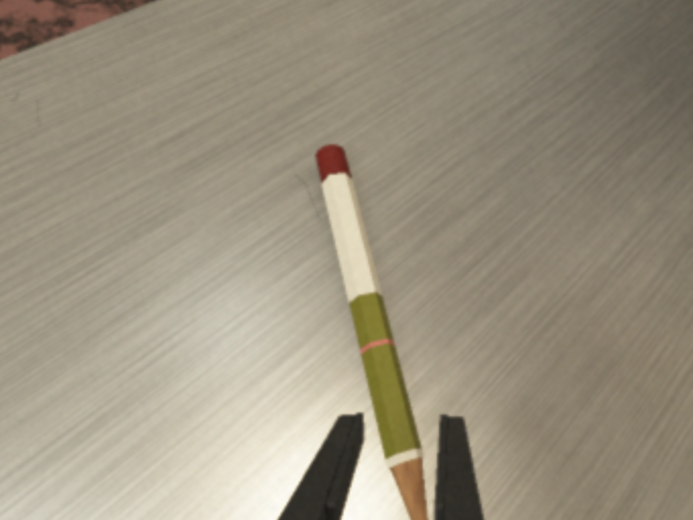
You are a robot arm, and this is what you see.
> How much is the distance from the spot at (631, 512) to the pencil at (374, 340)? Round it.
approx. 9 centimetres
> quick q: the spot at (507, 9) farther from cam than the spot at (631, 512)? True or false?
true
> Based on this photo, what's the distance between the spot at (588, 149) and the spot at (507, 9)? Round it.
approx. 8 centimetres
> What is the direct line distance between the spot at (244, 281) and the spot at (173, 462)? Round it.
approx. 5 centimetres
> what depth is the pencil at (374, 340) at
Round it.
approx. 17 centimetres
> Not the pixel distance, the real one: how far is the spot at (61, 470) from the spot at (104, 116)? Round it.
approx. 11 centimetres
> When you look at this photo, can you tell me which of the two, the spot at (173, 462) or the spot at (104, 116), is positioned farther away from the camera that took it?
the spot at (104, 116)
